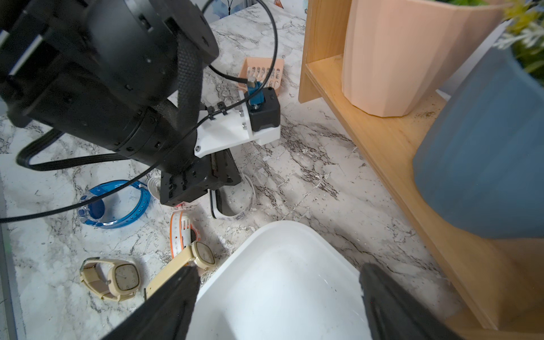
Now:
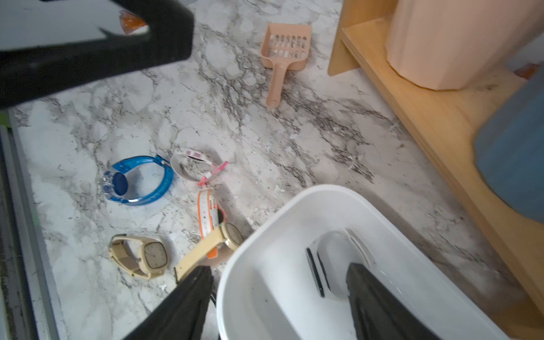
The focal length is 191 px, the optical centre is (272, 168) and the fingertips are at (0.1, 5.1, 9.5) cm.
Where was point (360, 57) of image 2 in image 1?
[320, 88]
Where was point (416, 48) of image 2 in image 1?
[359, 83]
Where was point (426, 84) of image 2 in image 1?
[373, 112]
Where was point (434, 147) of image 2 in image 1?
[381, 168]
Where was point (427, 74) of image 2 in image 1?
[373, 104]
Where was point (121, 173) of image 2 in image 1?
[98, 197]
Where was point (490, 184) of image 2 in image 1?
[425, 199]
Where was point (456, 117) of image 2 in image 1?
[400, 140]
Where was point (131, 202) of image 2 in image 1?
[106, 225]
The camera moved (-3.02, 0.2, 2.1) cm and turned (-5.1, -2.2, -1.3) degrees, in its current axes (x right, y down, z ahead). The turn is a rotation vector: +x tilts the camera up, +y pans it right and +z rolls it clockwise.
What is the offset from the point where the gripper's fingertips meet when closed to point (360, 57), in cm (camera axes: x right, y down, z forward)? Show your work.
In image 1: (320, 88)
Lens distortion: small
Corrected for the turn = (320, 88) rotated by (5.1, 2.2, 1.3) degrees = (332, 67)
Disparity in x = 332 - 360 = -28 px
Pixels from centre = 332 - 272 = 60 px
Depth = (focal length · move right - pixels from centre · move ahead) / disparity = (191 · (-3.02) - 60 · 2.1) / (-28) = (-576.82 - 126) / (-28) = -702.82 / (-28) = 25.1 cm
Right of the camera ≈ 11.5 cm
Down from the camera ≈ -13.7 cm
From the fingertips = (right, down, depth) - fingertips = (11.5, -13.7, 25.1) - (0.1, 5.1, 9.5) = (11.4, -18.8, 15.6) cm
Would the fingertips close on that exact spot? no
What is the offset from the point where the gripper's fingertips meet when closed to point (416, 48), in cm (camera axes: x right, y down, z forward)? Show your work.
In image 1: (359, 83)
Lens distortion: small
Corrected for the turn = (359, 83) rotated by (5.1, 2.2, 1.3) degrees = (375, 62)
Disparity in x = 375 - 416 = -41 px
Pixels from centre = 375 - 272 = 103 px
Depth = (focal length · move right - pixels from centre · move ahead) / disparity = (191 · (-3.02) - 103 · 2.1) / (-41) = (-576.82 - 216.3) / (-41) = -793.12 / (-41) = 19.3 cm
Right of the camera ≈ 14.6 cm
Down from the camera ≈ -11.3 cm
From the fingertips = (right, down, depth) - fingertips = (14.6, -11.3, 19.3) - (0.1, 5.1, 9.5) = (14.5, -16.4, 9.8) cm
Would the fingertips close on that exact spot? no
